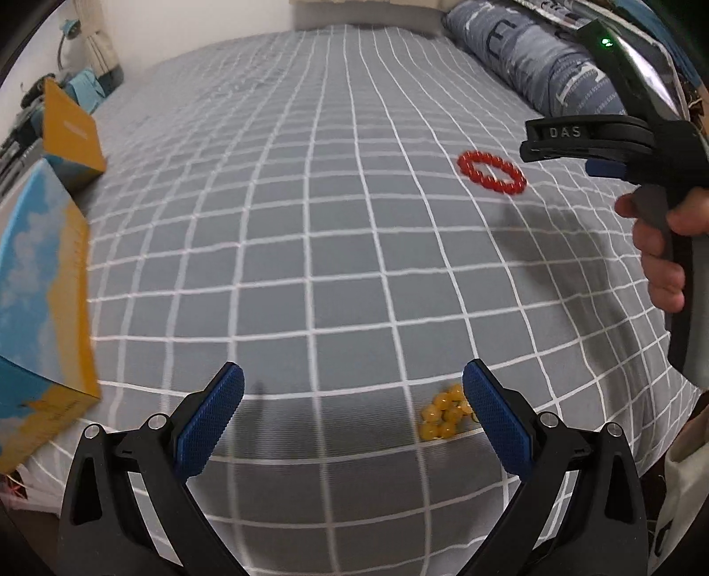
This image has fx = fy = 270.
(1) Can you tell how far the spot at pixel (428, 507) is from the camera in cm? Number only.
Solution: 10.5
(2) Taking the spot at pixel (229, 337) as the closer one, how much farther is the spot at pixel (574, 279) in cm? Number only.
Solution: 2.9
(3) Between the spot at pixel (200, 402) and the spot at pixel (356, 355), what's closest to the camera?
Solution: spot at pixel (200, 402)
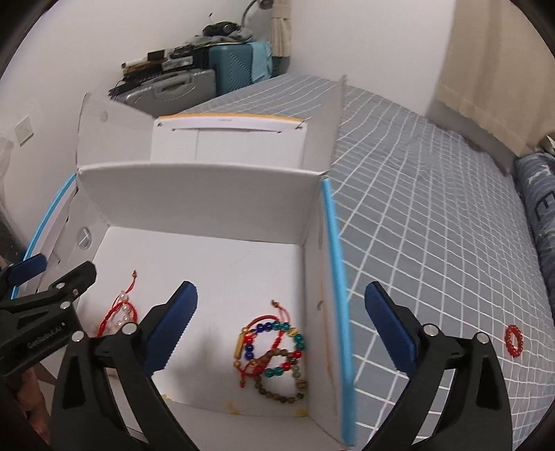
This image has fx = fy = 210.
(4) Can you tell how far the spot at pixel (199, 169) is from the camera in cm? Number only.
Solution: 20.2
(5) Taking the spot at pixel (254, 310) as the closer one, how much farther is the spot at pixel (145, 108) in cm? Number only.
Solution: 34.0
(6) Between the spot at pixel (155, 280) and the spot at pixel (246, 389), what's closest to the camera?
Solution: spot at pixel (246, 389)
